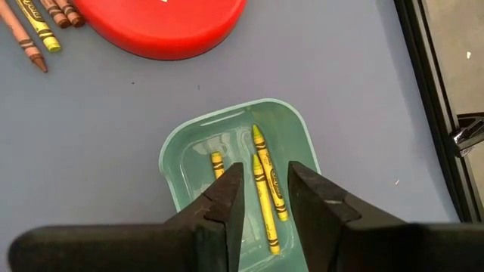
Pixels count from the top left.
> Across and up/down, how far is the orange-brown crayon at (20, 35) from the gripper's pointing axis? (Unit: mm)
168 millimetres to the left, 63 millimetres up
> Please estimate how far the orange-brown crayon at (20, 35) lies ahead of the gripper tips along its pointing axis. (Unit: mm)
93 millimetres
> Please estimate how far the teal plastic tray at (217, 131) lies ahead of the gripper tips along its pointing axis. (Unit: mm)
105 millimetres
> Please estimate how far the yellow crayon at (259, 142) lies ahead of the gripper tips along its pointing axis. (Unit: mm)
106 millimetres
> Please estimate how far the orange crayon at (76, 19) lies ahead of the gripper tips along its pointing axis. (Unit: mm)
108 millimetres
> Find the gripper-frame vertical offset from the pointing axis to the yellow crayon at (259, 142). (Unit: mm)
25 millimetres down
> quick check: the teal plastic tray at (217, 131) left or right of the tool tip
left
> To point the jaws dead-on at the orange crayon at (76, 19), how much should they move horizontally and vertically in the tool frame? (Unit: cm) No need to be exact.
14 centimetres to the left, 7 centimetres up
